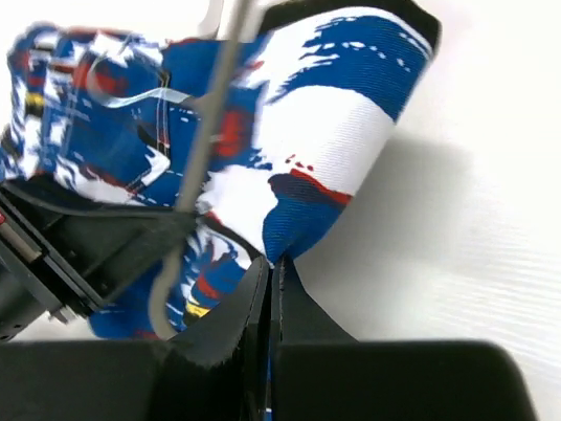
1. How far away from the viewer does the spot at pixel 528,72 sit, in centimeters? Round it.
23 cm
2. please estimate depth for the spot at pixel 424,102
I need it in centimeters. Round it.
26 cm
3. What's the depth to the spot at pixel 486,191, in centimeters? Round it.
24 cm
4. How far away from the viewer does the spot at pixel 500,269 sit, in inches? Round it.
9 in
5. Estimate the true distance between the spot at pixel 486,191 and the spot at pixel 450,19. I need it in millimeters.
113 mm
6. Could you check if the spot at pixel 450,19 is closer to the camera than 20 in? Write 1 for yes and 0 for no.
1
